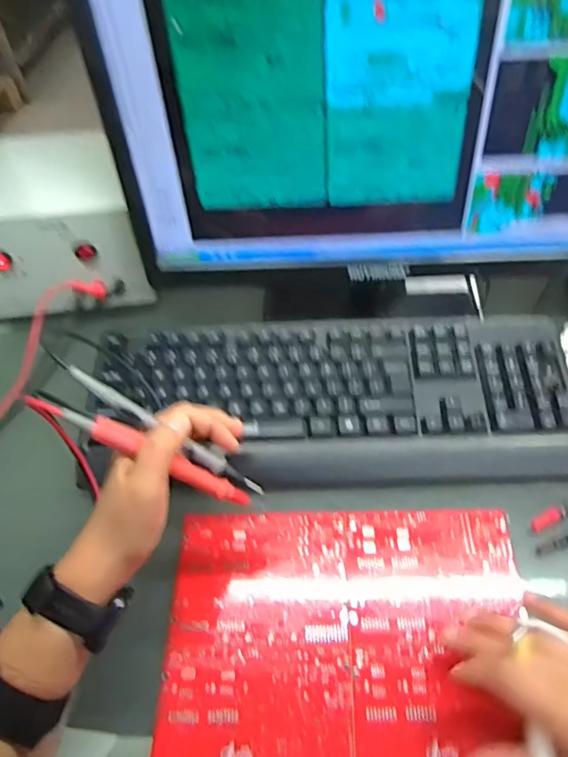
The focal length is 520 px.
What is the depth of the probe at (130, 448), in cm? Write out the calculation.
Edge pixels: (25, 396), (250, 502)
Physical span ≈ 15.6 cm
Span in the image = sqrt((250 - 25)^2 + (502 - 396)^2) = 249 px
Distance from the camera = focal length * physical span / span in the image = 520 * 15.6 / 249 = 32.6 cm
